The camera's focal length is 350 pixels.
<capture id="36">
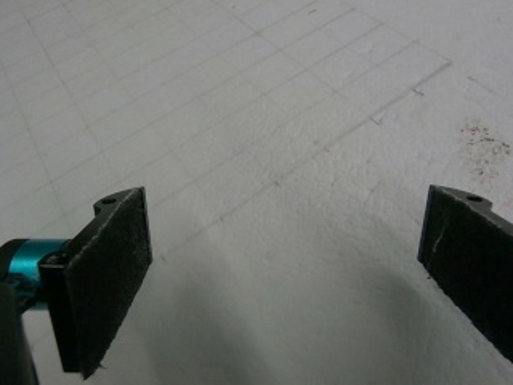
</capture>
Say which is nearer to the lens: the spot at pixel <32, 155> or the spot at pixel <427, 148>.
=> The spot at pixel <427, 148>.
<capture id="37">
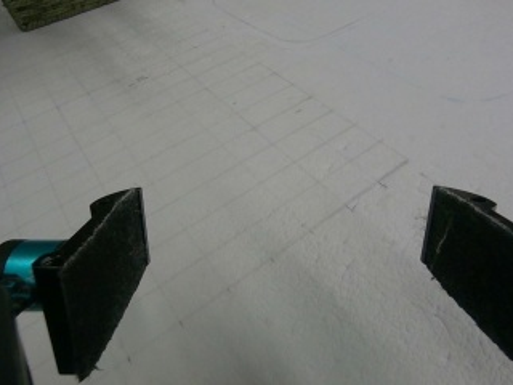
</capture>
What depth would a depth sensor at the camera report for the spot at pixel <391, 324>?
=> 5.4 inches.
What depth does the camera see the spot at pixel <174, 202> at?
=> 7.3 inches.
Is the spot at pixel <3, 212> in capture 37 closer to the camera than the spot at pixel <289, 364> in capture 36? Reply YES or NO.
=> NO.
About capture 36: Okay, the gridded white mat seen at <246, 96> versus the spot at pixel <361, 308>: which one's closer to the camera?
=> The spot at pixel <361, 308>.
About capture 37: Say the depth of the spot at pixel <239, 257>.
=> 6.3 inches.
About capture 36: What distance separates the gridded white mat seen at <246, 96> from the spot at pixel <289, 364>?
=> 4.2 inches.
